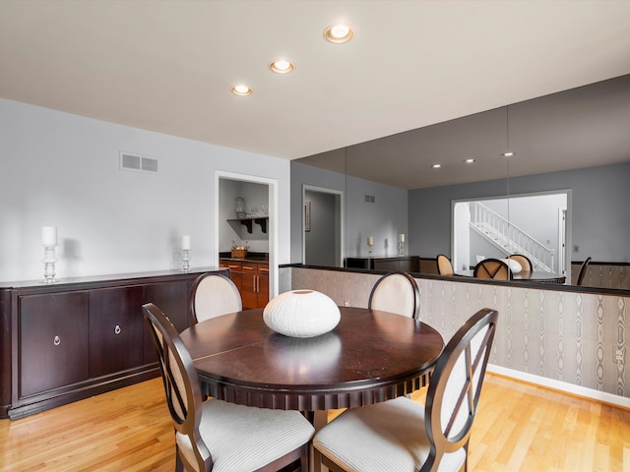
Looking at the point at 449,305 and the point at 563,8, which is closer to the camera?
the point at 563,8

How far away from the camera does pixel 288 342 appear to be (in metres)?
1.57

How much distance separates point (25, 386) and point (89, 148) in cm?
202

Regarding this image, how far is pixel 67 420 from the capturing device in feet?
7.63

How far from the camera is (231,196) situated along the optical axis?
6.59 m

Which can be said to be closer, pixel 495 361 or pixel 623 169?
pixel 623 169

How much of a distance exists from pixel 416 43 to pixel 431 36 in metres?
0.09

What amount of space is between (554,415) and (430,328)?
52.9 inches

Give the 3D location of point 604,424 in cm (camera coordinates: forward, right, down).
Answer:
(218, 189, 123)

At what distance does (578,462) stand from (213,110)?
350 centimetres

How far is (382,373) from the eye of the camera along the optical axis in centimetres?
122

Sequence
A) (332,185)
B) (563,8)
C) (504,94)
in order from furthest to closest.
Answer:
(332,185)
(504,94)
(563,8)

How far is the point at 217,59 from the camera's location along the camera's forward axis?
2123 mm

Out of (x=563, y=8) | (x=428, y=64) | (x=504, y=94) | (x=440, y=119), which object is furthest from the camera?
(x=440, y=119)

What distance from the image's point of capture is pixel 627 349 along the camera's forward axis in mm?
2391

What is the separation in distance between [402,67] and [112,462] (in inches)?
116

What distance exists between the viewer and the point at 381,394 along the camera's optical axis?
1175 mm

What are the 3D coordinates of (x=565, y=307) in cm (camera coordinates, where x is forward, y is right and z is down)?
(263, 197, 56)

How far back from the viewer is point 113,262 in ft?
10.6

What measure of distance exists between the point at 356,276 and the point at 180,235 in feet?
6.98

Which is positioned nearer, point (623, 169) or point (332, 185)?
point (623, 169)

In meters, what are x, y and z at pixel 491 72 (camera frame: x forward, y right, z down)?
(2.30, 1.22, -1.13)

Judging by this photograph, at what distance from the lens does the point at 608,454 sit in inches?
73.8
